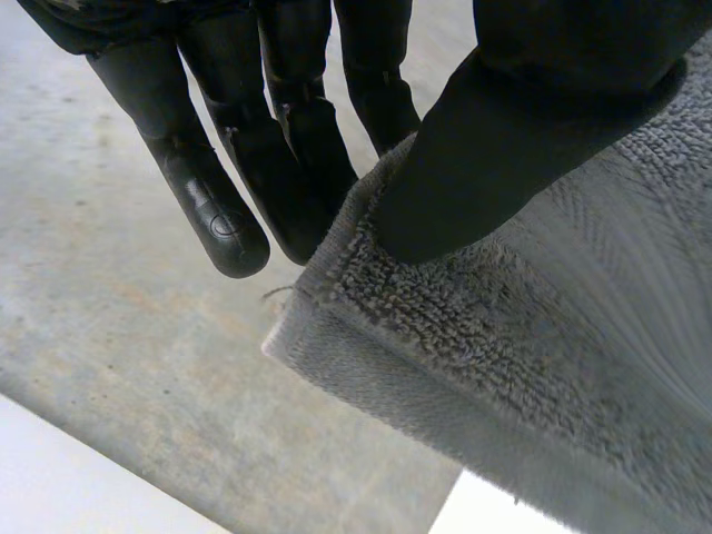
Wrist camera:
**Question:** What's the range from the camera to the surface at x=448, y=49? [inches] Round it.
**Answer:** Roughly 30 inches.

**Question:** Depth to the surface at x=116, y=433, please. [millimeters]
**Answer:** 658 millimeters from the camera.

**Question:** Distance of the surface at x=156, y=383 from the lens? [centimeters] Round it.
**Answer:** That's 67 centimeters.

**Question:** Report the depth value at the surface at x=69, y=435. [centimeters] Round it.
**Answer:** Its depth is about 65 centimeters.

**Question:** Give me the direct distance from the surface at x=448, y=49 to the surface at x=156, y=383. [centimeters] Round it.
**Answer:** Roughly 75 centimeters in a straight line.

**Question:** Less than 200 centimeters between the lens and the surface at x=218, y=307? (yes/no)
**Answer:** yes

